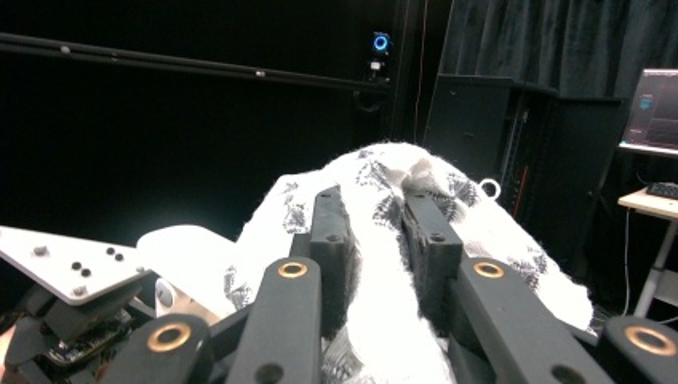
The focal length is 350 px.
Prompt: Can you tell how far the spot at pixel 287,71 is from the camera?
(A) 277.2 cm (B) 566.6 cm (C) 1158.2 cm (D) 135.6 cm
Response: D

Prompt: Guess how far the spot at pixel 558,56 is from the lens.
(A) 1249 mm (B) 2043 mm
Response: B

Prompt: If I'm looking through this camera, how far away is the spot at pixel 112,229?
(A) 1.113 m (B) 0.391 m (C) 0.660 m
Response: A

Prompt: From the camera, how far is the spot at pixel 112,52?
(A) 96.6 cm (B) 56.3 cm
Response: A

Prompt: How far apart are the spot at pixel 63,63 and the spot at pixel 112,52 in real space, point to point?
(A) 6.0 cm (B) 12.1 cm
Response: B

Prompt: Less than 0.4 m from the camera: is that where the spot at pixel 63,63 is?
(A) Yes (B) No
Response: B

